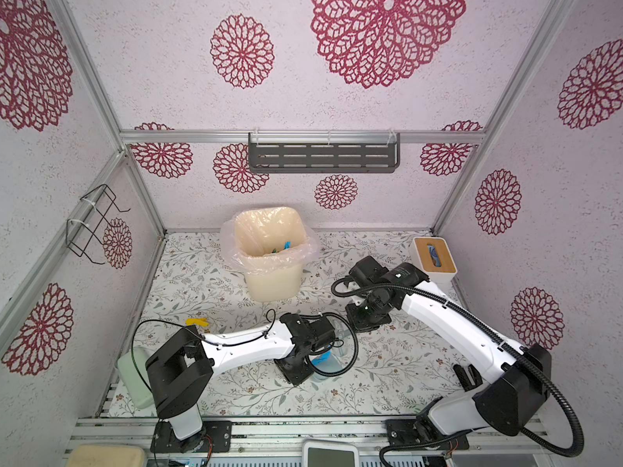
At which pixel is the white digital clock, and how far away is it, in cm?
(316, 453), 69.8 cm
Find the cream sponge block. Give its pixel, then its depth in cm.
(130, 456), 69.7 cm
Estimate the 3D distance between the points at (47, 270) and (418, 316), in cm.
77.4
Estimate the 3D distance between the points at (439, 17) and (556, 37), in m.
0.295
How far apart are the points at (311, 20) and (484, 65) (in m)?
0.498
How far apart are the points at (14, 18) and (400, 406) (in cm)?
127.8
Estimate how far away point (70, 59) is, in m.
0.747
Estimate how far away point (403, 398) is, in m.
0.824
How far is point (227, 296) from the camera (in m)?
1.035
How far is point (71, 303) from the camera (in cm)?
76.0
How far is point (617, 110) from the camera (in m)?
0.593
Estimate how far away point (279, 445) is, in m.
0.753
